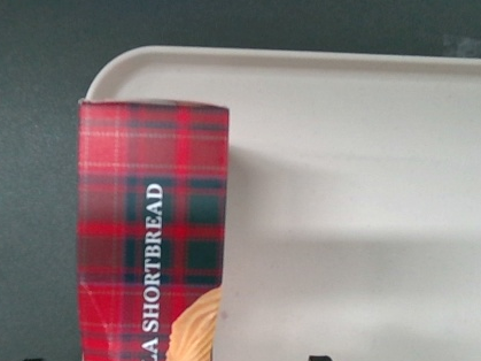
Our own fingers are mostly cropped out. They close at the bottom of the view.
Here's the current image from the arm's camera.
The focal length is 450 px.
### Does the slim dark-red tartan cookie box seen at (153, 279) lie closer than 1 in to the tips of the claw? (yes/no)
No.

